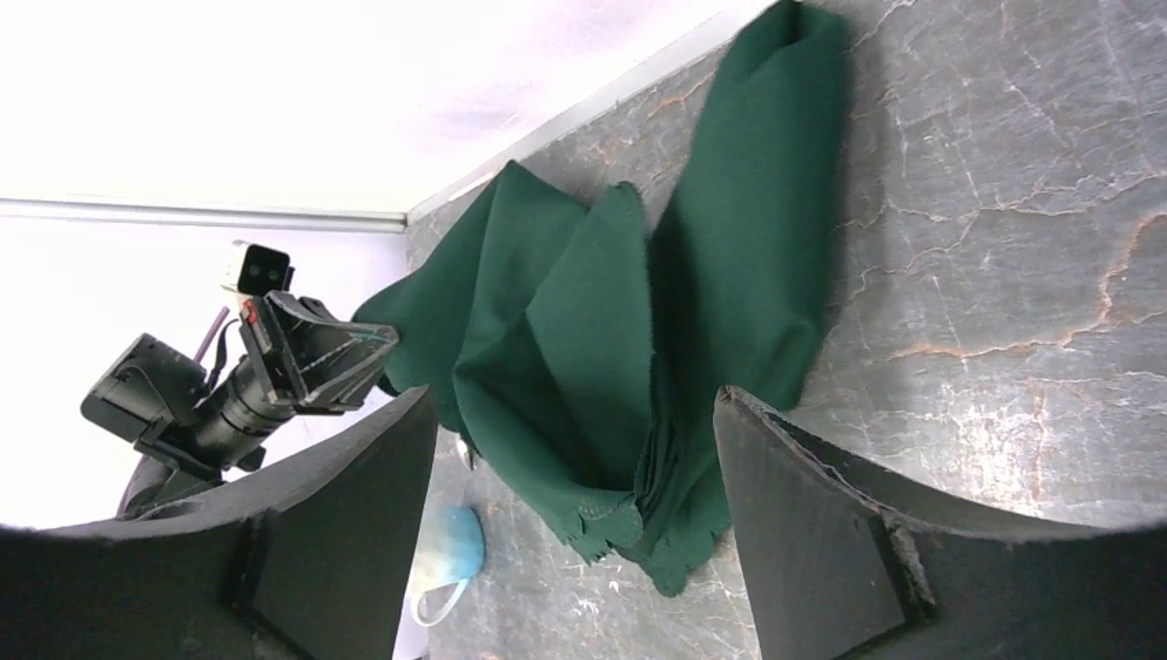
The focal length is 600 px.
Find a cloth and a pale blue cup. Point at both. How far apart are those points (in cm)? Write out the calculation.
Cloth: pixel (683, 292), depth ≈ 34.0 cm
Pale blue cup: pixel (452, 543), depth ≈ 67.3 cm
Gap across the image ≈ 33.3 cm
Depth gap = 67.3 - 34.0 = 33.3 cm
Straight-line distance = √(gap across the image² + depth gap²) = √(33.3² + 33.3²) = 47.1 cm
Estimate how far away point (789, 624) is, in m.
0.10
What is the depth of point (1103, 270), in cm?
20.7
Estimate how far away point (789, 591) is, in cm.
9.7
